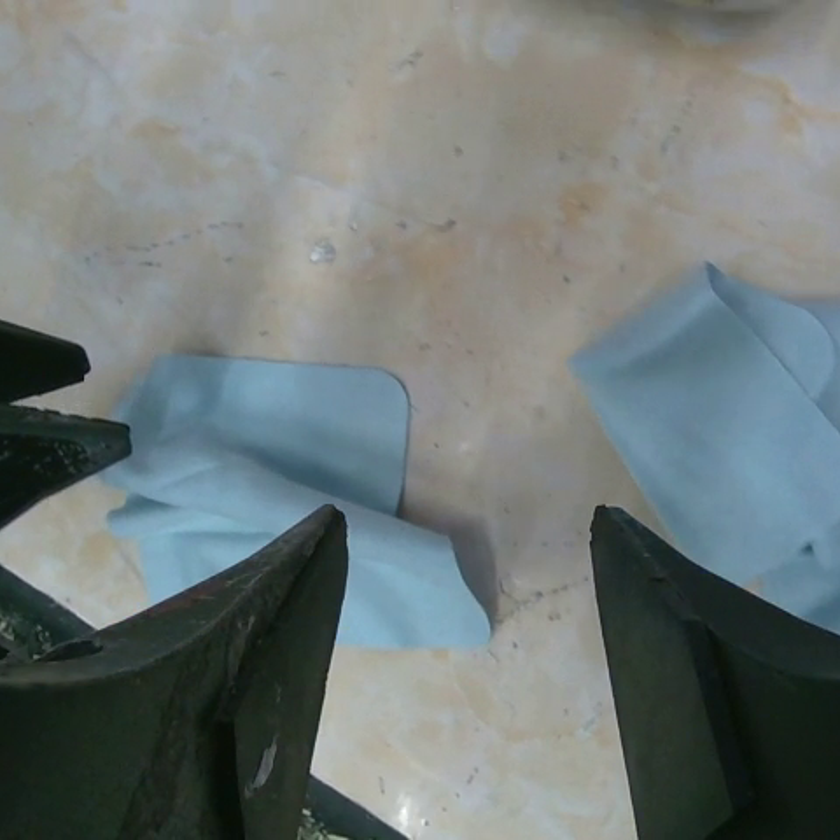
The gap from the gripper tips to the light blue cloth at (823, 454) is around 4in.
